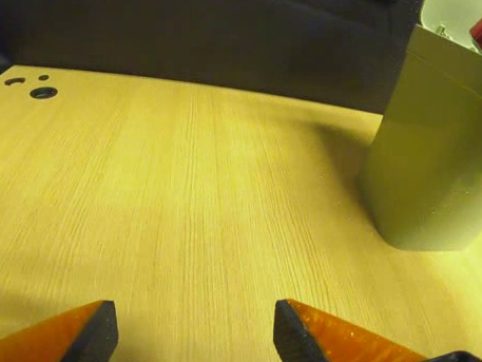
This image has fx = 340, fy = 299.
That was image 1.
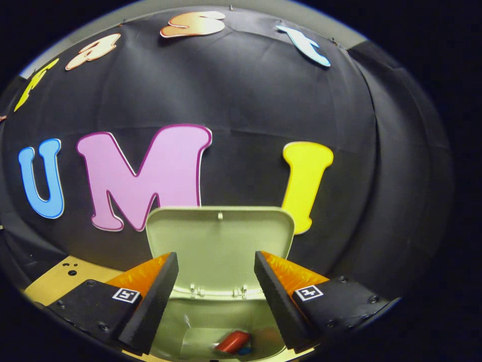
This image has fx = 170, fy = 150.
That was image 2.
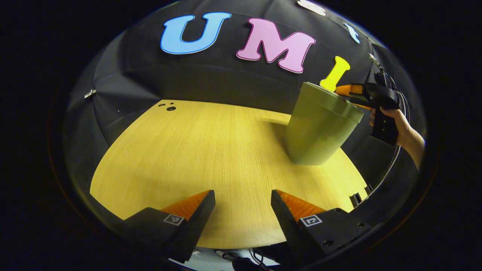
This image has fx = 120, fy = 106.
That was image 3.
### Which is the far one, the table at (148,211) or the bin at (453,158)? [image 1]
The table, I'd say.

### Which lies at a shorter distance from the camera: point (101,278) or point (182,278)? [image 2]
Point (182,278), by the look of it.

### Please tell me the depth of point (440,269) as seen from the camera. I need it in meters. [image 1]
About 0.385 metres from the camera.

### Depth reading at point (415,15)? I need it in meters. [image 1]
Maybe 0.522 metres.

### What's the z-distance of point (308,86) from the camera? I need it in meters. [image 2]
About 0.350 metres from the camera.

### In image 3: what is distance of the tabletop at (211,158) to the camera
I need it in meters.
About 0.347 metres.

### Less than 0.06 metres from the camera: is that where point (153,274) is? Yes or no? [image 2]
no

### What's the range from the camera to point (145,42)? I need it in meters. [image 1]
The camera is 0.567 metres from point (145,42).

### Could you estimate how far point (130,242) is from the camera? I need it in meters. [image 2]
Close to 0.362 metres.

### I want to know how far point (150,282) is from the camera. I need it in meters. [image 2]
Depth: 0.075 metres.

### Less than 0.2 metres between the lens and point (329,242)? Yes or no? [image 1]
no

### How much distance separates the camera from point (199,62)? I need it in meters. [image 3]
Roughly 0.446 metres.

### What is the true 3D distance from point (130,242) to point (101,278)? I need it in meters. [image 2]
approx 0.355 metres

